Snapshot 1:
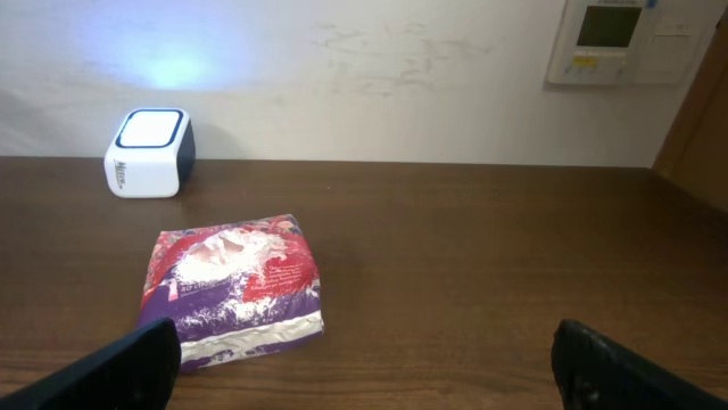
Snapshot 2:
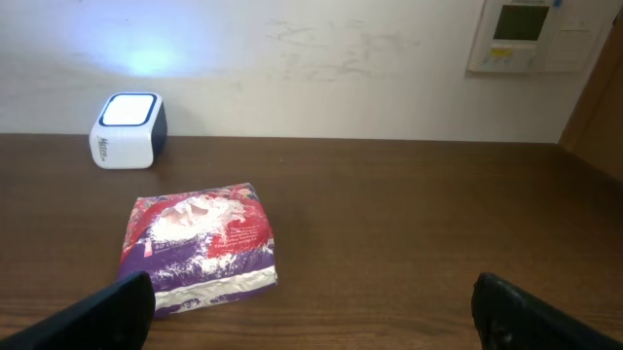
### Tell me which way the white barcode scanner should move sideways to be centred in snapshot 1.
right

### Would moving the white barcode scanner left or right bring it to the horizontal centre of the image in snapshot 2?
right

